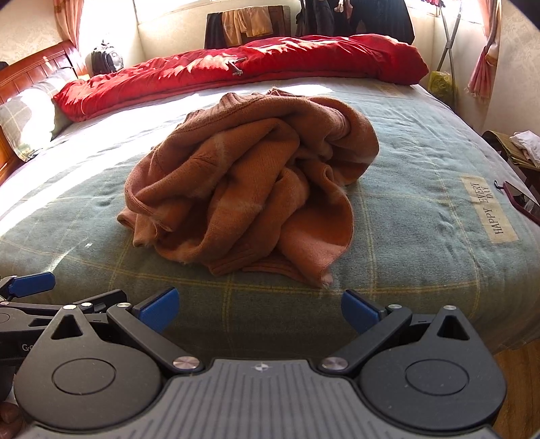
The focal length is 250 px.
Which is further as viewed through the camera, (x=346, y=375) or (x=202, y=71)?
(x=202, y=71)

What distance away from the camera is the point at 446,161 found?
38.3 centimetres

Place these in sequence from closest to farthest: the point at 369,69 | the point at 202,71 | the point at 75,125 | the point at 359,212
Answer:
the point at 359,212, the point at 369,69, the point at 202,71, the point at 75,125

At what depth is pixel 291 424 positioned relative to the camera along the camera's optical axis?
0.123 feet

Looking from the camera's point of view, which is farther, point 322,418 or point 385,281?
point 385,281

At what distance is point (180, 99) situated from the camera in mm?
791

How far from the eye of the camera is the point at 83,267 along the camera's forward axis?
29.9 cm

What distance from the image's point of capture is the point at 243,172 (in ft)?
0.786

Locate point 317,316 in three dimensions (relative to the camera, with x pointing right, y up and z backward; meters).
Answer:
(0.059, -0.089, -0.248)

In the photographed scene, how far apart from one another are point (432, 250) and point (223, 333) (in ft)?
0.885

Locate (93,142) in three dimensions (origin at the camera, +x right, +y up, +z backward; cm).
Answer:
(-54.3, 29.0, -64.7)

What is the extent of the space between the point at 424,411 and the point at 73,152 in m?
0.945

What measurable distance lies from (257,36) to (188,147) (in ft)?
6.055

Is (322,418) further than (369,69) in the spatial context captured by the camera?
No

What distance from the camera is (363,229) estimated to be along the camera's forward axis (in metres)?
0.294

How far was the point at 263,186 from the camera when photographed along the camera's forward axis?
23.3 cm

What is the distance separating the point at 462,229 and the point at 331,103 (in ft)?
0.837

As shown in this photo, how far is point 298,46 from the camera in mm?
754

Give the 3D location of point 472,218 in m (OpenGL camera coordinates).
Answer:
(0.323, 0.020, -0.284)

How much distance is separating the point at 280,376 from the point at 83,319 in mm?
67

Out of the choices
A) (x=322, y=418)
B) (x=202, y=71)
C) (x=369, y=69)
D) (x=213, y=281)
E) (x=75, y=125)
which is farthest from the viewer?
(x=75, y=125)

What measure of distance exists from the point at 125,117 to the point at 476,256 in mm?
1060

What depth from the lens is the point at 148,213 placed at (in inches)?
8.93
